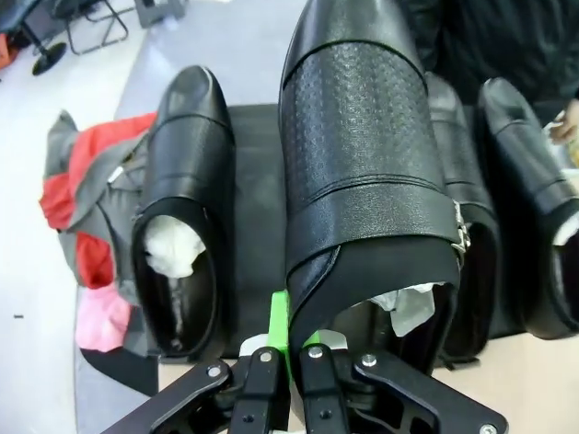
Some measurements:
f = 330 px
<question>How far off is the surface at x=577, y=193 from the surface at x=146, y=120 in mm? Return JSON.</question>
<answer>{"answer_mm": 678}</answer>
<question>Let me check the distance from the surface at x=358, y=74 to the surface at x=223, y=112. In mm, please. Return JSON.</question>
<answer>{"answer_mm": 195}</answer>
<question>Need the camera-distance difference: the surface at x=223, y=112 minus the surface at x=159, y=223. In mm, please. Return JSON.</question>
<answer>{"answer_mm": 55}</answer>
<question>Depth-wise, which is further back, the surface at x=167, y=411 or the surface at x=358, y=74? Return JSON.</question>
<answer>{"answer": "surface at x=358, y=74"}</answer>
